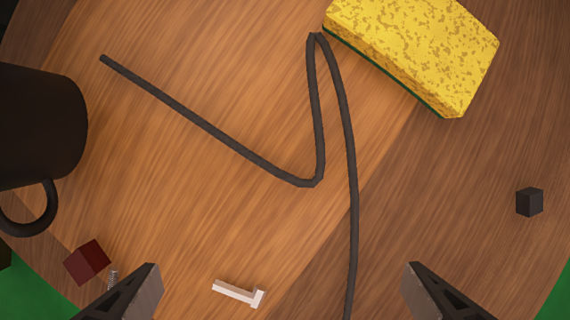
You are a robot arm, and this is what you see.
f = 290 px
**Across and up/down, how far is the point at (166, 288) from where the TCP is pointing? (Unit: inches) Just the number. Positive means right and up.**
[-3.6, -3.0]

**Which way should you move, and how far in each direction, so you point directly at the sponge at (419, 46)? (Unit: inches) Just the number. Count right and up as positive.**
[3.3, 4.0]

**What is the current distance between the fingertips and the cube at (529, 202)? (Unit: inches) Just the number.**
8.1

